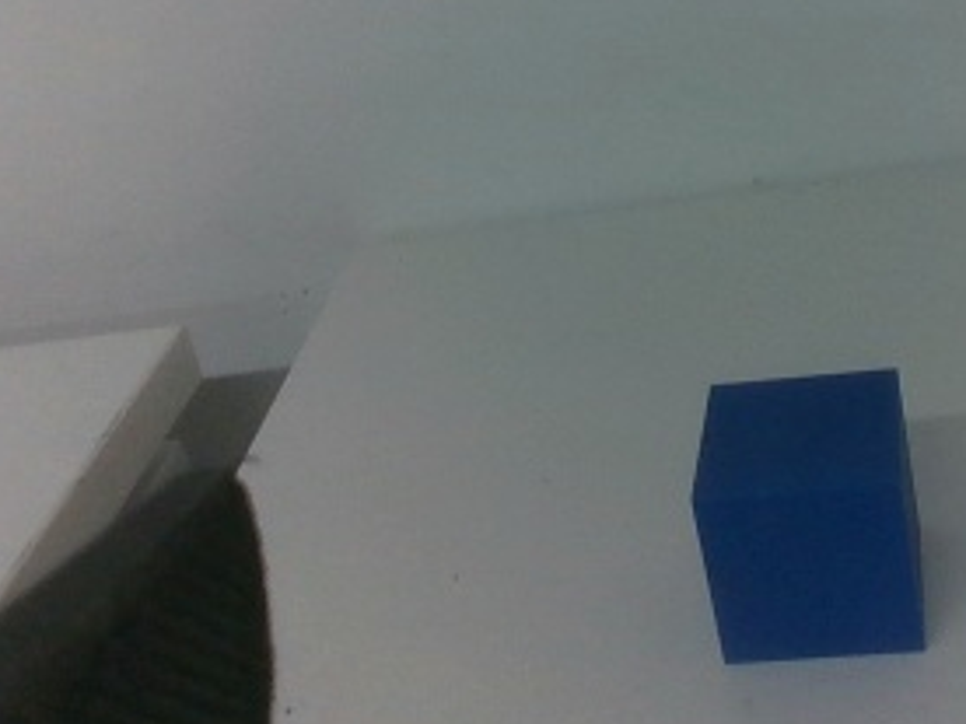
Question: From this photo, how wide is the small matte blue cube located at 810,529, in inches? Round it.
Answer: 2 inches.

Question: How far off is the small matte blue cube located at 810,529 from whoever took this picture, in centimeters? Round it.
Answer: 37 centimeters.

